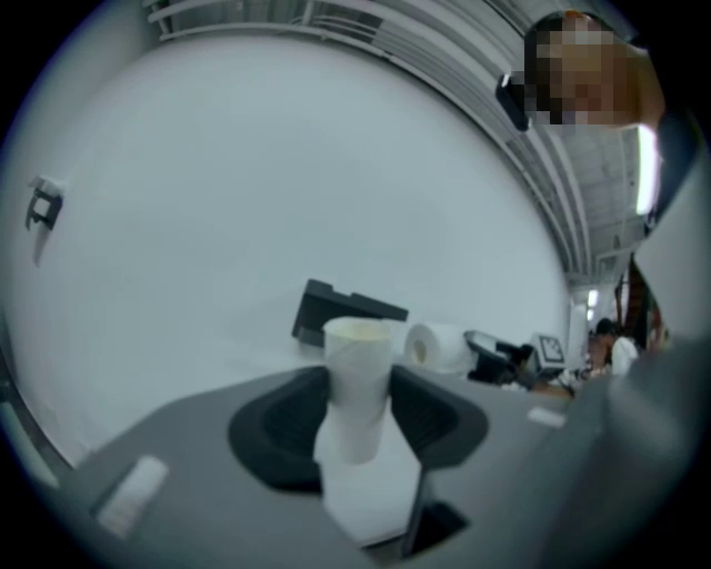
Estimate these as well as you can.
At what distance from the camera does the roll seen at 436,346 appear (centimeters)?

24.5 centimeters.

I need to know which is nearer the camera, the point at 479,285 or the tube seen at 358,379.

The tube seen at 358,379.

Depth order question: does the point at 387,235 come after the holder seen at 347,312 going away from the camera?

Yes.

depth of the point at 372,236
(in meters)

0.361 meters.

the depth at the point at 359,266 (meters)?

0.342 meters.

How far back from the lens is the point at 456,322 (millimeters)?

426 millimeters.

